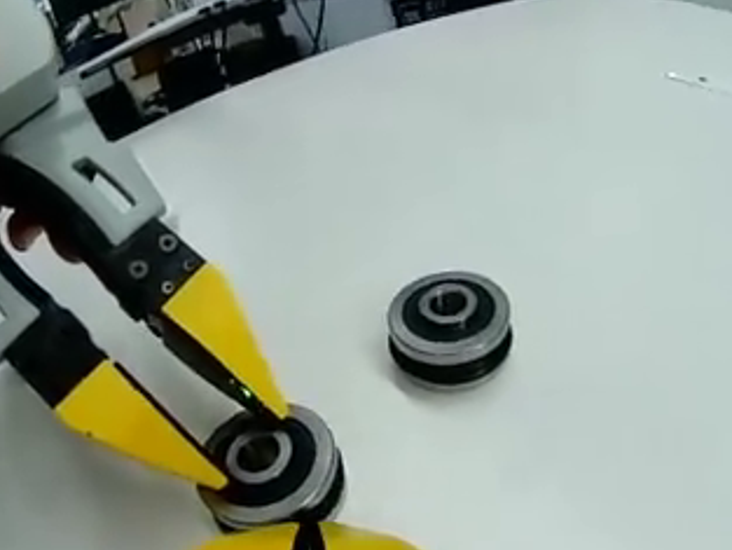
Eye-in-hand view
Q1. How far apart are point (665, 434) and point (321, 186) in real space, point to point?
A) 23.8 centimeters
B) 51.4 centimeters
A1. A

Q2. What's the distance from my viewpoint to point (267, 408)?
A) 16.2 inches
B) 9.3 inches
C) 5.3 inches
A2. C

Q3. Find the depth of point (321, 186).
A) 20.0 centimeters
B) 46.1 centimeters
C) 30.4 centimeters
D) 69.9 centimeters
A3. C

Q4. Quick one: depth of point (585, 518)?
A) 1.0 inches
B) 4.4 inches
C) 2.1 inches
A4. B

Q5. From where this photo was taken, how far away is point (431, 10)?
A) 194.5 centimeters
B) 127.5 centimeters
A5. A

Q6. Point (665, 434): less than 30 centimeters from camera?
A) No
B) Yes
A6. B

